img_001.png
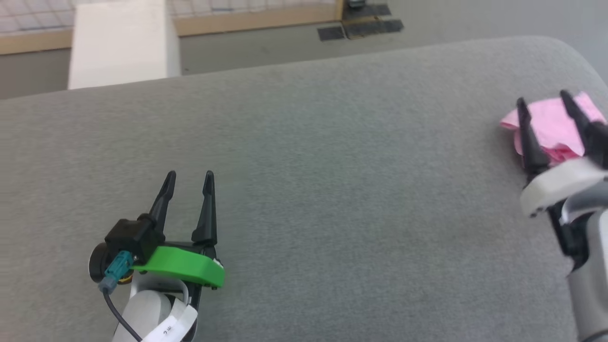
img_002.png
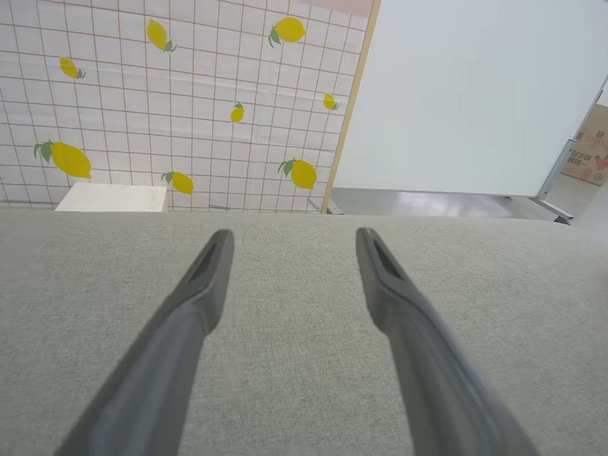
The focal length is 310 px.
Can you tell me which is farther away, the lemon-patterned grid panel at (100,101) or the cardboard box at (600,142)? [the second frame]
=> cardboard box
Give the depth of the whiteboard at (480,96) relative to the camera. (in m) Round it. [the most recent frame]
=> 1.08
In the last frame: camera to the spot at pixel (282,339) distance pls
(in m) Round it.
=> 0.21
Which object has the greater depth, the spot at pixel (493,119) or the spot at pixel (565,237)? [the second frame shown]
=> spot at pixel (493,119)
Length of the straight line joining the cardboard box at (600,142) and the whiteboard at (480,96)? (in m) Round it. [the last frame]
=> 1.49
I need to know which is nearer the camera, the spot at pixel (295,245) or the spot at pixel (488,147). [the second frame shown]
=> spot at pixel (295,245)
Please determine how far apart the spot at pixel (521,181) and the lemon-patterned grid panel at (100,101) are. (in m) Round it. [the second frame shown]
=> 1.58
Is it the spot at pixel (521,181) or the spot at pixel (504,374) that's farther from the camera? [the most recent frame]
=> spot at pixel (521,181)
